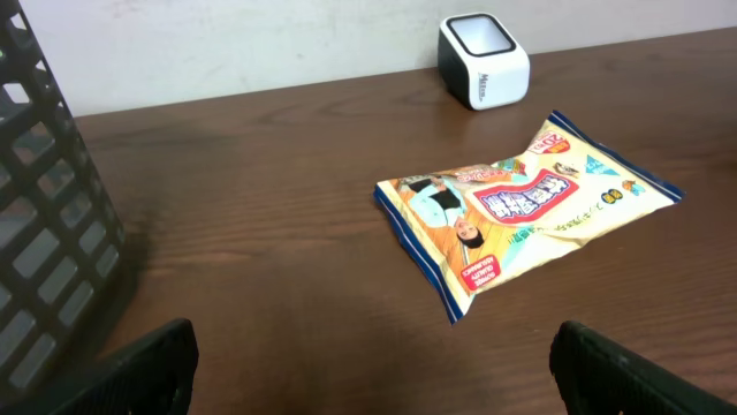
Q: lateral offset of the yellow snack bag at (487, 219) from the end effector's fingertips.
right: 93mm
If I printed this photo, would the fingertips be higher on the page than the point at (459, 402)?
yes
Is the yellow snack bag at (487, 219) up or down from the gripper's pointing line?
down
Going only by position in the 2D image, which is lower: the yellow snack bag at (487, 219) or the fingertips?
the fingertips
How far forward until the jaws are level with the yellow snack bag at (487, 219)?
191mm
